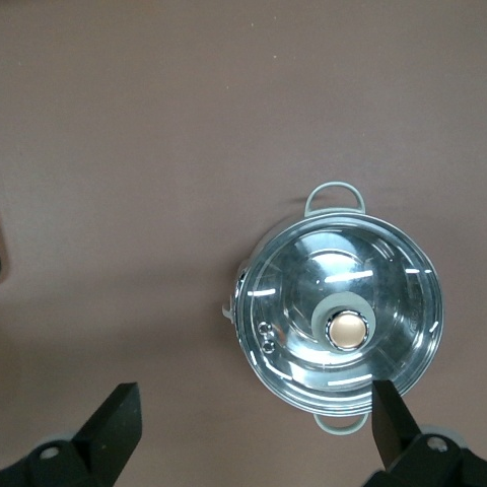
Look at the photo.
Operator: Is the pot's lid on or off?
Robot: On the pot
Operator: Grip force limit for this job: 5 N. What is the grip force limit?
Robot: 5 N
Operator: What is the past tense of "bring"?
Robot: Brought
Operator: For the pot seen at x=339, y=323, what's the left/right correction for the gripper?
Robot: Looks like 0.072 meters to the right.
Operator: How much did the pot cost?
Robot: I can't tell the pot's price from a photo.
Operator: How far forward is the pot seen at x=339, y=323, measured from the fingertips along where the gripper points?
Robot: 0.242 meters in the pointing direction.
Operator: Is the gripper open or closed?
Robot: The gripper is open.
